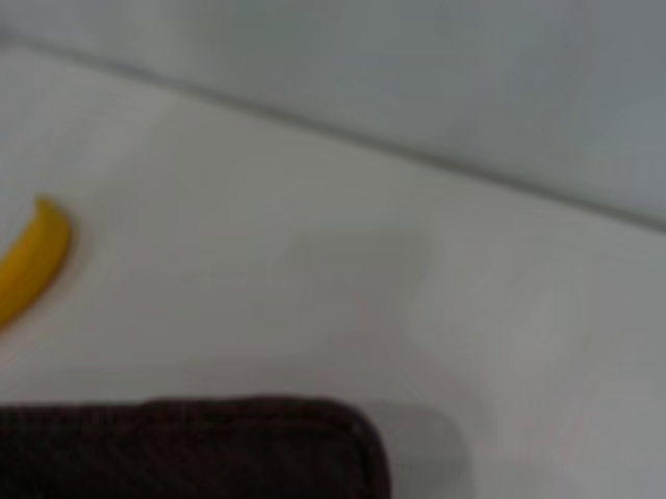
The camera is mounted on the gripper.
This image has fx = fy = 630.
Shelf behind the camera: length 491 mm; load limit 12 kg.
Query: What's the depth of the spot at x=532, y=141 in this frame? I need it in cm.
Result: 39.0 cm
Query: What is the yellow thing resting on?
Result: A pale, whitish surface.
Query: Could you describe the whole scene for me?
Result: Most of the view is a plain, pale surface, crossed near the top by a thin grey diagonal line with a slightly bluish-grey area beyond it. Something yellow and curved like a banana is cut off by the left edge, and a very dark item with a stitched-looking border fills the lower left. The picture is blurry and dimly lit, with soft shadows on the surface.
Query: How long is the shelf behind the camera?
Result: The shelf behind the camera is 491 mm long.
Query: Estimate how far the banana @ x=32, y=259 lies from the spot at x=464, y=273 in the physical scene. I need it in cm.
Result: 30.9 cm
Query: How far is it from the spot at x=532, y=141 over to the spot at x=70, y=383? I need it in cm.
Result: 34.5 cm
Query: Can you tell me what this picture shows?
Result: It is a blurry view of a pale surface with a curved yellow object, which looks like a banana, at the left edge and a dark, fabric-like item with a rounded corner at the bottom.
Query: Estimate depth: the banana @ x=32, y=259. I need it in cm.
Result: 46.0 cm
